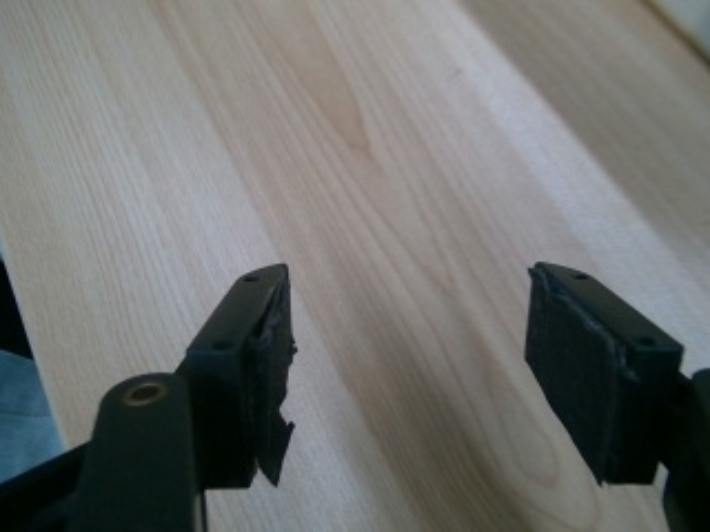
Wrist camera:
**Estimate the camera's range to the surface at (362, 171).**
148 mm

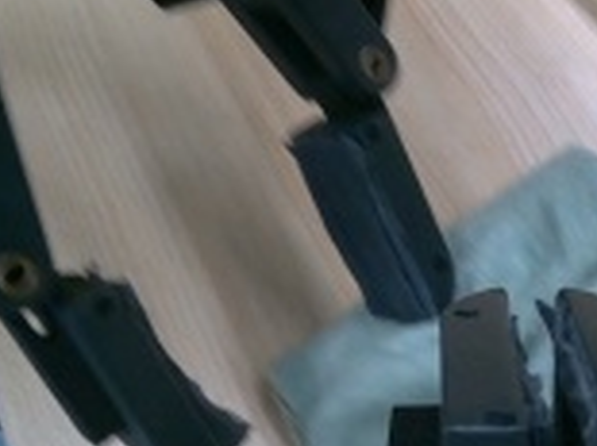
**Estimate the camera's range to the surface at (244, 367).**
196 mm

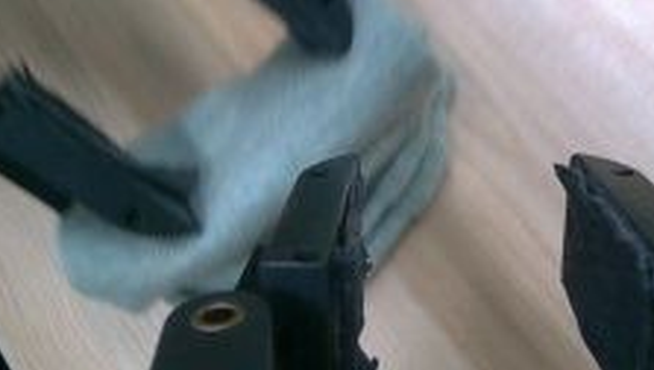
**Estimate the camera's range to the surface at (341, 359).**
75 mm

